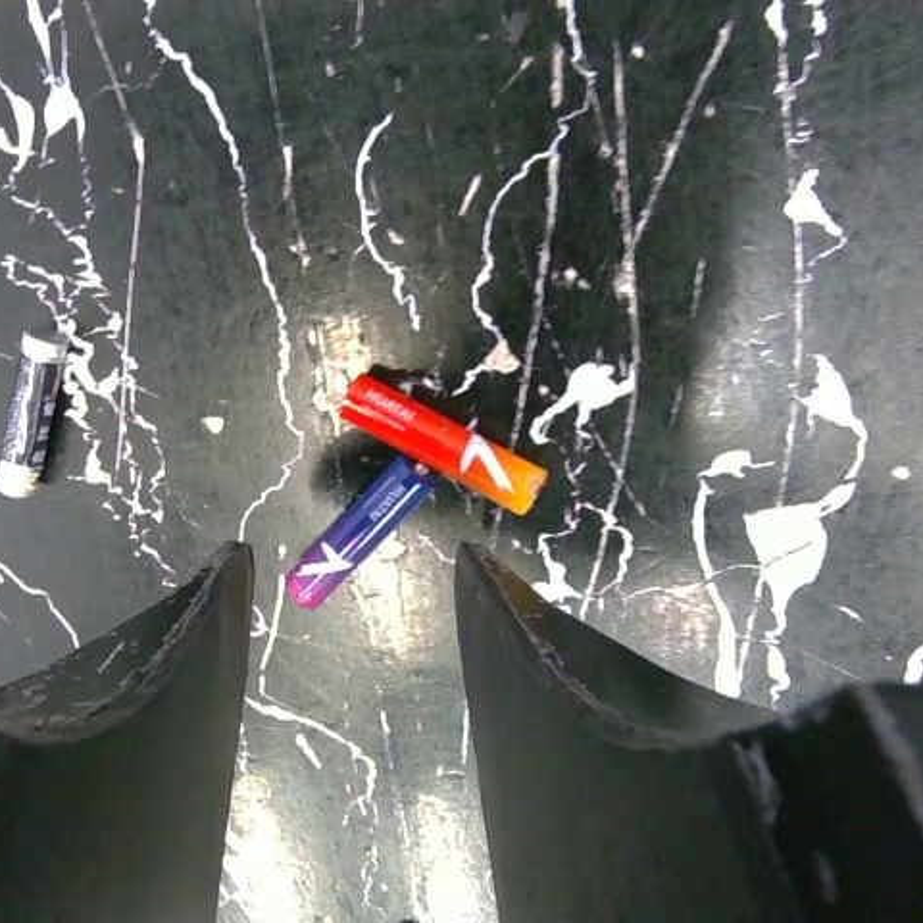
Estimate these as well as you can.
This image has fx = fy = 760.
- the red-orange battery at (x=377, y=408) tip-to-tip length (cm): 4.2
- the purple battery at (x=402, y=489) camera distance (cm): 15.3
